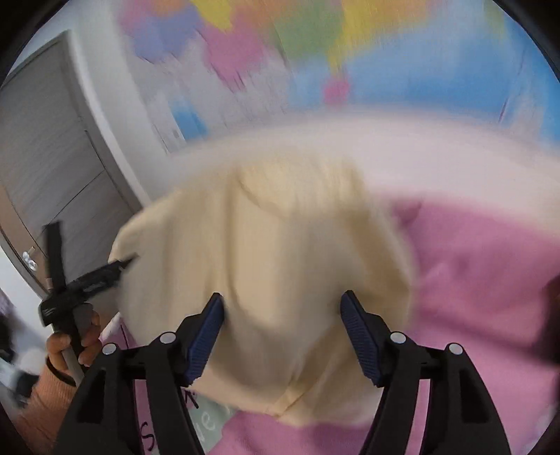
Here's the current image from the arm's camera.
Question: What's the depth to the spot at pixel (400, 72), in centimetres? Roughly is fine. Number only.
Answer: 13

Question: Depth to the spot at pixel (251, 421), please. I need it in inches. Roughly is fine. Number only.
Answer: 6

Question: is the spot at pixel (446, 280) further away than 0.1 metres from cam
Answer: yes

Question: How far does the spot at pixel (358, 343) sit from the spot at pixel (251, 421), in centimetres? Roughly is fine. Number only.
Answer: 15

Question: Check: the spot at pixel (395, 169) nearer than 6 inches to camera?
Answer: no

